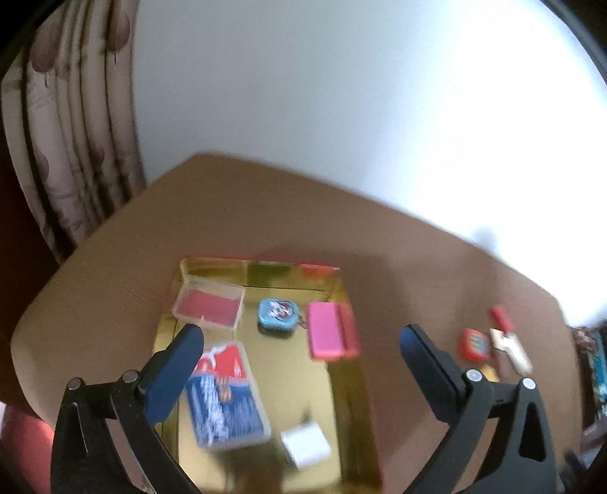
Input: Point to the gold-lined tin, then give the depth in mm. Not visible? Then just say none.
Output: (353,384), 216 mm
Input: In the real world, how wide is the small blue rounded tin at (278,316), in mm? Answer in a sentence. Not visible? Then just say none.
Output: Edge to edge, the small blue rounded tin at (278,316) spans 45 mm.
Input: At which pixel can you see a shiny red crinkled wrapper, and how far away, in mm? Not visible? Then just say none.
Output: none
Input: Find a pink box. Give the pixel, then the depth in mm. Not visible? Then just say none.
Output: (328,336), 243 mm
